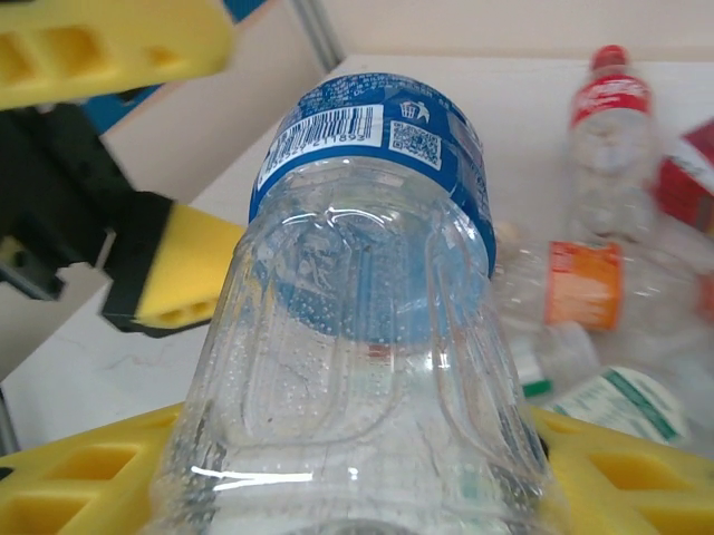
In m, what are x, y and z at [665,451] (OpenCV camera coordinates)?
(0.050, 0.030, 0.070)

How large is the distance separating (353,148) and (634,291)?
247 mm

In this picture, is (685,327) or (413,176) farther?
(685,327)

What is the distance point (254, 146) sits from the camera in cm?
66.6

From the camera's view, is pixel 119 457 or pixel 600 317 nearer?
pixel 119 457

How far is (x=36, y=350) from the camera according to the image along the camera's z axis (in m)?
0.559

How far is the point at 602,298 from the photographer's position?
26.8cm

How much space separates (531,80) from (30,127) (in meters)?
0.502

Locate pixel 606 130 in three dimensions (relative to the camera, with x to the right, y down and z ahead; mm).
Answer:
(200, -109, 345)

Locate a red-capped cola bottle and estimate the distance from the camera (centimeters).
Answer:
(607, 117), 34.6 centimeters

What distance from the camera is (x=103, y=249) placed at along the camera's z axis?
191 millimetres

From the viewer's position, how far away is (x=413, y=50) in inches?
25.56

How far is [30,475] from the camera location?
62 mm

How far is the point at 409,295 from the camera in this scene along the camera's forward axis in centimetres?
7.4

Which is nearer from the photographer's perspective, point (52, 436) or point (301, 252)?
point (301, 252)

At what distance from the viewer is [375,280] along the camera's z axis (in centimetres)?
7.5

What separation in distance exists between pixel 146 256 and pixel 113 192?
1.21 inches

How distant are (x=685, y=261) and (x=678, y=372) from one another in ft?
0.251
